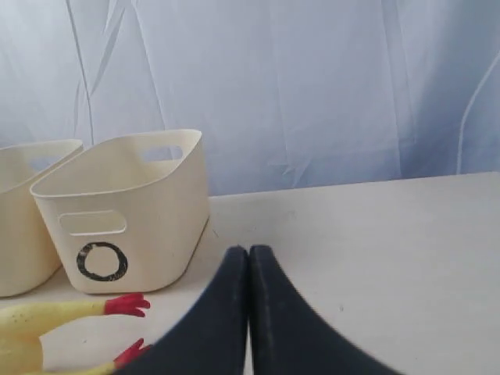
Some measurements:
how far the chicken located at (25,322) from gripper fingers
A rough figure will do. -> Approx. 32 centimetres.
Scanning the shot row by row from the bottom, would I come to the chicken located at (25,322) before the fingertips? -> Yes.
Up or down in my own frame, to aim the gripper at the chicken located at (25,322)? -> Down.
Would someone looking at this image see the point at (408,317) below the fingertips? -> Yes.
